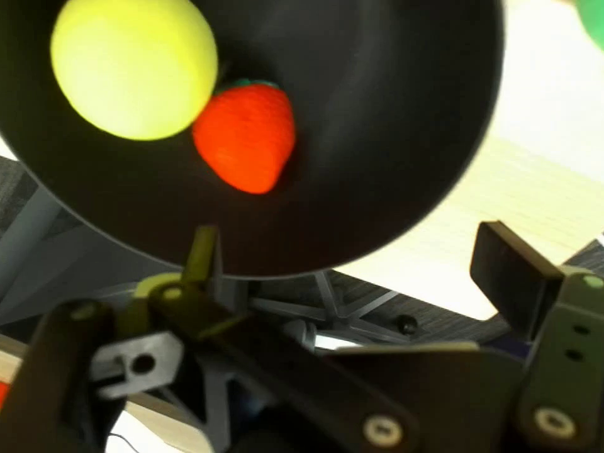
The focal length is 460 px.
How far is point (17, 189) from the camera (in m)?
1.438
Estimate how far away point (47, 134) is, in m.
0.202
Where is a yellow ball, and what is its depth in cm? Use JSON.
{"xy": [131, 51], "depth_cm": 15.5}
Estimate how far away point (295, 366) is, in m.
0.083
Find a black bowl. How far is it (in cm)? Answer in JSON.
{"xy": [383, 65], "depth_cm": 19.1}
